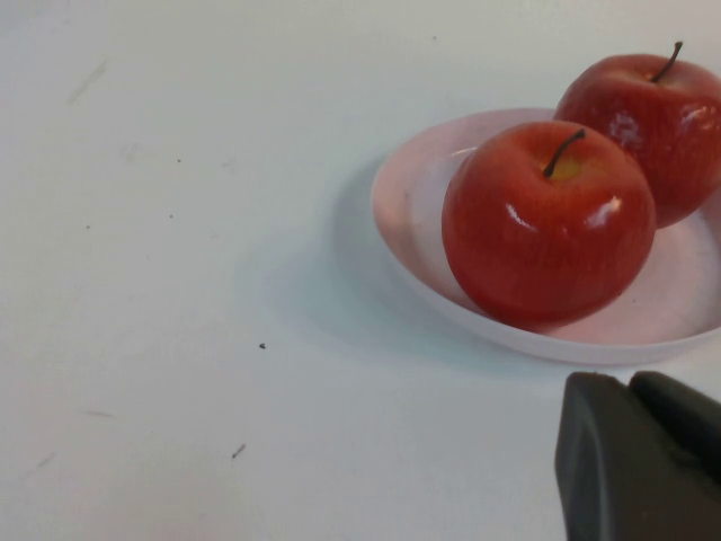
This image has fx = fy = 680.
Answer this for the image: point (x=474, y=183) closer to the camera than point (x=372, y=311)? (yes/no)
yes
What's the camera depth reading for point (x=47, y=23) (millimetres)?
516 millimeters
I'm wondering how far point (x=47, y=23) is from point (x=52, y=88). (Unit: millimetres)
110 millimeters
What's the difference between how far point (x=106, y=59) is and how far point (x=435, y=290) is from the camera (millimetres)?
170 millimeters
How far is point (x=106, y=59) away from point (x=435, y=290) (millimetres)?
309 millimeters
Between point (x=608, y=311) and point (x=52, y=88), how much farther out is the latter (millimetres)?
147 millimeters
